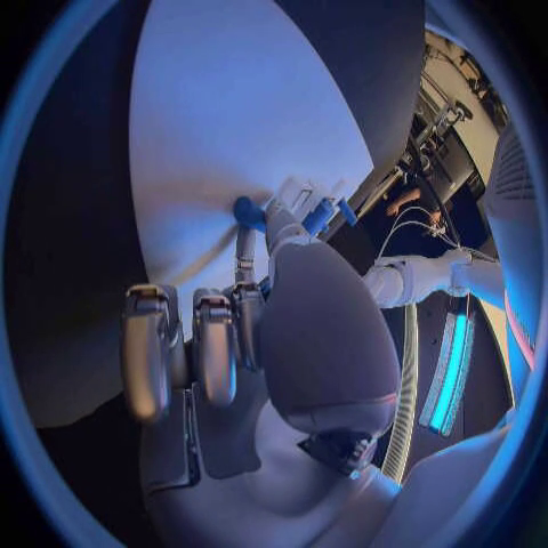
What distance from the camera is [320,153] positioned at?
0.395 feet

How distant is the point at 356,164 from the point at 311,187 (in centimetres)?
13.3

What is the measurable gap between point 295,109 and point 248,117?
0.105ft

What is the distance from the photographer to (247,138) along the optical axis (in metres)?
0.070

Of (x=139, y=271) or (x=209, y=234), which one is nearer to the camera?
(x=139, y=271)

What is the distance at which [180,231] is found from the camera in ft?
0.284

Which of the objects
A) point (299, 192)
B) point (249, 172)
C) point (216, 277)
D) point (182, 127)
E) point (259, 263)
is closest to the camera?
point (182, 127)

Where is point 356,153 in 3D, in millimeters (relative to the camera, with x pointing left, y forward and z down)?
(-116, 163, -129)

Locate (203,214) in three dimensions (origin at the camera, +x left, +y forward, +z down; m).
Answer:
(0.042, 0.091, -0.030)

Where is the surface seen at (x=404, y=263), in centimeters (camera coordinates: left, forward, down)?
(-36.3, 32.0, -2.2)

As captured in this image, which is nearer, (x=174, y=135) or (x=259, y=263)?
(x=174, y=135)

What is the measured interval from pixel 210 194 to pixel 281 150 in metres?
0.053

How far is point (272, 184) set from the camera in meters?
0.115

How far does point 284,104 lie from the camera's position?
65 mm

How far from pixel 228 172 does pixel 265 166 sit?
2.8 cm

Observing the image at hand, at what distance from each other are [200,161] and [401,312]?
249.1 centimetres

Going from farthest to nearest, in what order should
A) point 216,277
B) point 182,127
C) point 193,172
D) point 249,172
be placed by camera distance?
1. point 216,277
2. point 249,172
3. point 193,172
4. point 182,127

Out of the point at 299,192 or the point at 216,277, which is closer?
the point at 299,192

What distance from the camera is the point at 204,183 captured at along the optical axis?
0.245 ft

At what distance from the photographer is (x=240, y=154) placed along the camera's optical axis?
7.6cm

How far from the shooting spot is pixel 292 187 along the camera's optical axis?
127 mm

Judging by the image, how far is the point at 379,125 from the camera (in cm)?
13.9

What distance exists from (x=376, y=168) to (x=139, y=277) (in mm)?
456
